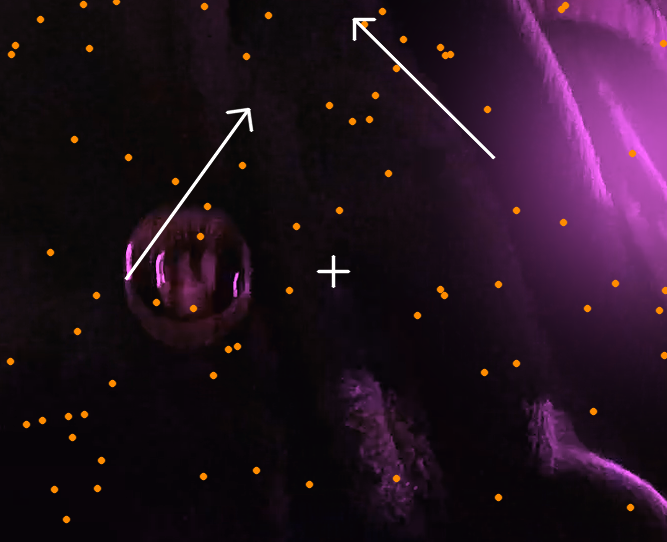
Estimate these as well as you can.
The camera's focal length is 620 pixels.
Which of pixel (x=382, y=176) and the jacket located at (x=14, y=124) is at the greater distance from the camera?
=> pixel (x=382, y=176)
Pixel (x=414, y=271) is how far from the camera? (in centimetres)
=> 11.4
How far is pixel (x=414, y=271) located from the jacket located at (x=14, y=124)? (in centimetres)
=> 7.6
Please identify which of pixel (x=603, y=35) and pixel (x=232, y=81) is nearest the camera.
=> pixel (x=232, y=81)
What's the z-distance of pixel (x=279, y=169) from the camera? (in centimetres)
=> 11.0
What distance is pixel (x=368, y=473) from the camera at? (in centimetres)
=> 10.4
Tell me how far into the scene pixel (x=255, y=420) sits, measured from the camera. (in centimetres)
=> 10.0
